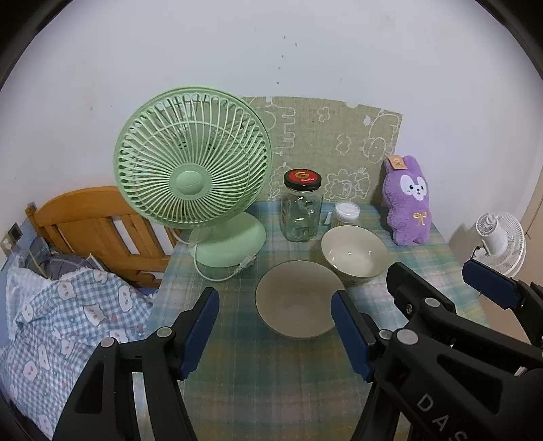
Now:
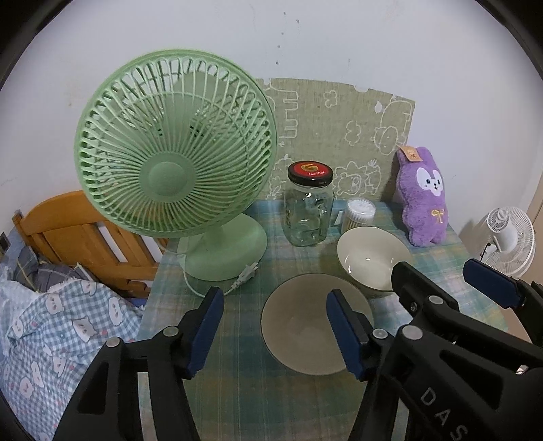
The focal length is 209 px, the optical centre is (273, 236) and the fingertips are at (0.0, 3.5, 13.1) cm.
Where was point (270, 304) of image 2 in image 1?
[263, 284]
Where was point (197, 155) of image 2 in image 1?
[212, 166]
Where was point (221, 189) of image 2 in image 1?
[229, 192]
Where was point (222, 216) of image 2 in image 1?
[228, 212]
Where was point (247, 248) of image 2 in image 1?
[248, 241]
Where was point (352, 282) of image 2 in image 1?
[334, 270]
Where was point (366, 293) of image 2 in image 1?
[345, 280]
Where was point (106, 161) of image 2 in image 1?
[141, 167]
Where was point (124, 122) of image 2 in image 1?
[156, 138]
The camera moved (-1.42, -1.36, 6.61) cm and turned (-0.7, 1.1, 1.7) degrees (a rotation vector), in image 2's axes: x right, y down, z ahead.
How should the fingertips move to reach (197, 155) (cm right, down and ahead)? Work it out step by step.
Same point in image 1: (212, 166)
Lens distortion: too large to triangulate
Depth by eye ≈ 15.2 cm
Right of the camera ≈ -6.2 cm
Down from the camera ≈ -6.6 cm
Offset = (right, down, depth) - fingertips = (-6.2, -6.6, 15.2) - (0.0, 3.5, 13.1) = (-6.2, -10.1, 2.1) cm
Between the fingers? no
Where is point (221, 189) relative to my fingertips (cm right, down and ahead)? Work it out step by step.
Same point in image 1: (229, 192)
Lens distortion: small
Without the rotation = (229, 192) rotated by (0.7, -1.1, -1.7) degrees = (223, 191)
Shift in x = 223 - 221 = 2 px, too small to triangulate
Depth by eye ≈ 19.0 cm
Right of the camera ≈ -4.9 cm
Down from the camera ≈ -4.4 cm
Offset = (right, down, depth) - fingertips = (-4.9, -4.4, 19.0) - (0.0, 3.5, 13.1) = (-4.9, -7.9, 5.9) cm
Between the fingers? no
